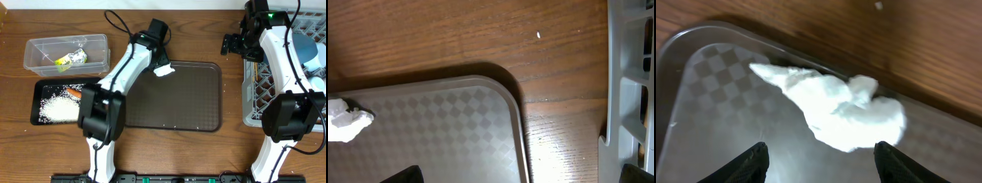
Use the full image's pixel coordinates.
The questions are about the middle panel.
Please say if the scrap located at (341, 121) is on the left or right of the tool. I'd say left.
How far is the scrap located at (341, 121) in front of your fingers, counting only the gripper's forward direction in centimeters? Looks like 14.9 centimeters.
